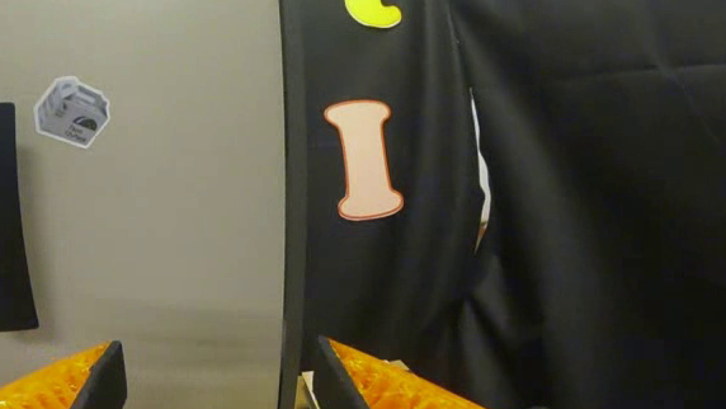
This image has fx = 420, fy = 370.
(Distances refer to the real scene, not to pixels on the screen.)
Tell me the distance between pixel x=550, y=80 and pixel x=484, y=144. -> 28.7 cm
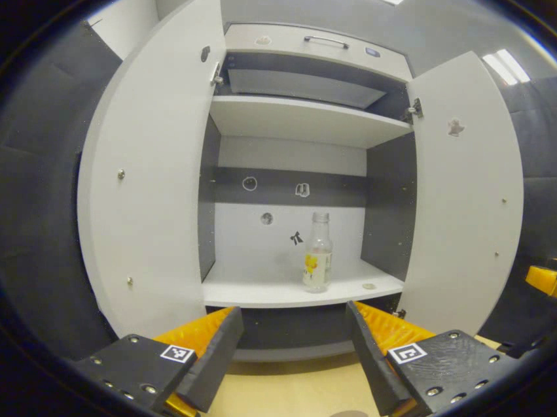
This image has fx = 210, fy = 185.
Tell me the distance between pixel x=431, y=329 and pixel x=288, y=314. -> 44.9 cm
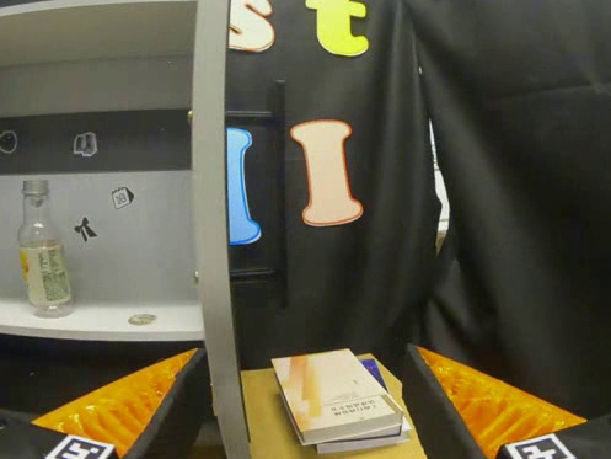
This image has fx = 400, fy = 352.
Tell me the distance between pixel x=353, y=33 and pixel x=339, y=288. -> 87.9 cm
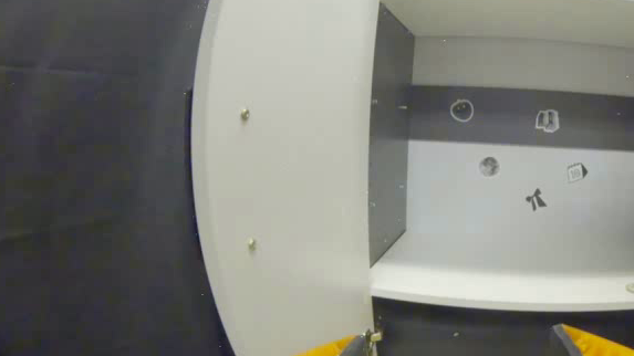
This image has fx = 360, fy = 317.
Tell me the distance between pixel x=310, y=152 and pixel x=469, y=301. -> 29.5 cm
